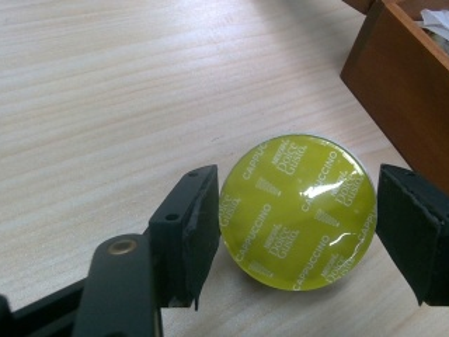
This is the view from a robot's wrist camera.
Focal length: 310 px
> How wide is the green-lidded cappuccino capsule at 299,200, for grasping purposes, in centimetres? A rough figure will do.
5cm.
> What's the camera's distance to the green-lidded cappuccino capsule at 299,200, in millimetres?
92mm.
